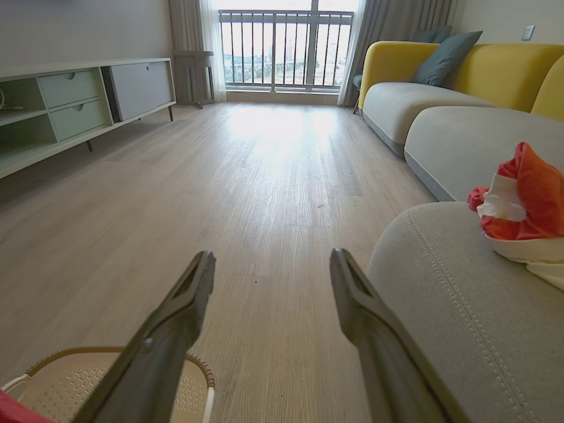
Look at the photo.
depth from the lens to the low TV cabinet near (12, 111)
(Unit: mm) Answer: 1163
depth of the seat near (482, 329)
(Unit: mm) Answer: 290
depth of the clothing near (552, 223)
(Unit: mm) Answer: 315
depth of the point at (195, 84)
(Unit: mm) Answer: 3178
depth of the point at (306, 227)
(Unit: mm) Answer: 1087
